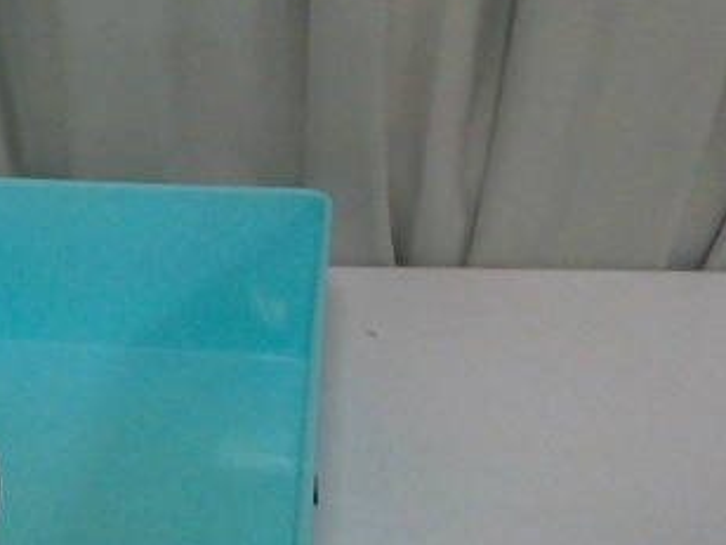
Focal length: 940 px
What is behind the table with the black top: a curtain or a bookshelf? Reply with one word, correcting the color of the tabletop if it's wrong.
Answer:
White
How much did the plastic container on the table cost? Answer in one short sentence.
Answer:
I can't tell its price from the photo.
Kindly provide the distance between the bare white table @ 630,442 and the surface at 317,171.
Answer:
228 mm
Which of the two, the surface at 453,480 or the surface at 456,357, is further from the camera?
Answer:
the surface at 456,357
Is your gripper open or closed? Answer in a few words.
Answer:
Can't tell, gripper not visible.
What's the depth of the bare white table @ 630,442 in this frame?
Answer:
494 mm
